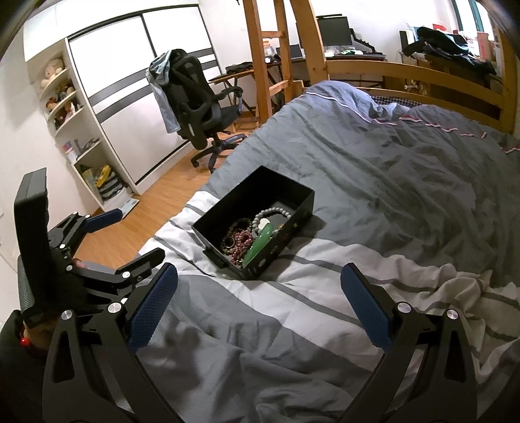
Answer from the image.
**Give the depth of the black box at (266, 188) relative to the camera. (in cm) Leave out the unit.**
40.5

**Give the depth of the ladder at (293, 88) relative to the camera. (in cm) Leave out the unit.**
91.5

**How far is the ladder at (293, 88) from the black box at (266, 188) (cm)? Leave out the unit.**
80.4

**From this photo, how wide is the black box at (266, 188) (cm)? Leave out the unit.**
13.3

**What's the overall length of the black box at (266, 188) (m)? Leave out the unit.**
0.192

